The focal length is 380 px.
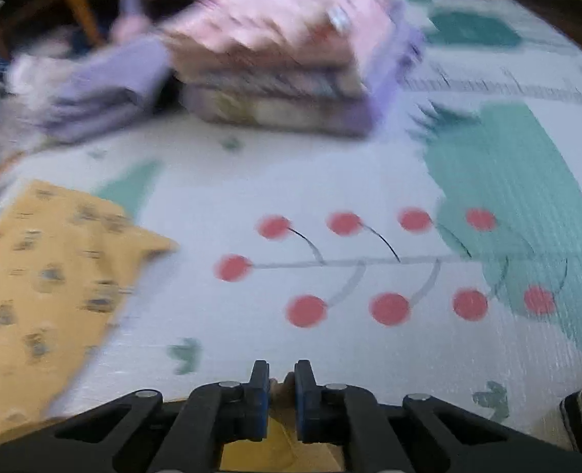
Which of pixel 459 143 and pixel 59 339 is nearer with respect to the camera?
pixel 59 339

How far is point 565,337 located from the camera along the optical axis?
0.609 feet

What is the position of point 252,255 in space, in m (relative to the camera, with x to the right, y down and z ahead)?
(-0.027, 0.013, 0.270)

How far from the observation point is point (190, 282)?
26.2cm

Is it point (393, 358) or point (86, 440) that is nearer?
point (86, 440)

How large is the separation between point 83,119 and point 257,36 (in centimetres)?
29.6

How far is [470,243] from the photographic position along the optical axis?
0.806ft

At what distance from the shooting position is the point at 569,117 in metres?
0.339

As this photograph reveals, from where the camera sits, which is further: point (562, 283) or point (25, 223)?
point (25, 223)

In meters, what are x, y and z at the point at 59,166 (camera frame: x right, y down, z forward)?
(-0.301, -0.099, 0.431)

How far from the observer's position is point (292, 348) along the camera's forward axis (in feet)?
0.708

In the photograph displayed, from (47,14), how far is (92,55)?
0.435 meters

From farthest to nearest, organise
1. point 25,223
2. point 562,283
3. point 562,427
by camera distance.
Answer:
point 25,223 > point 562,283 > point 562,427

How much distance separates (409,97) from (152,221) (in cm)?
29.5

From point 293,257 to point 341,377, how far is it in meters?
0.092

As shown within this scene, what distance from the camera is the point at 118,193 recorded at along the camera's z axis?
1.164 feet

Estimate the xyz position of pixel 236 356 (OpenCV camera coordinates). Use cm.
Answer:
(-3.3, 7.1, 21.8)

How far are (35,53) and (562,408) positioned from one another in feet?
4.596

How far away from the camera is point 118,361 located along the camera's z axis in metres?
0.226

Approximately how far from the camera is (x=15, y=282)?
0.294 m

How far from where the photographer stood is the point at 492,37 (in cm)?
51.4

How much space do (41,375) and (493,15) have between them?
2.967ft

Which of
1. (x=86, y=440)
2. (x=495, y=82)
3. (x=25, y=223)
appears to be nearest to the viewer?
(x=86, y=440)
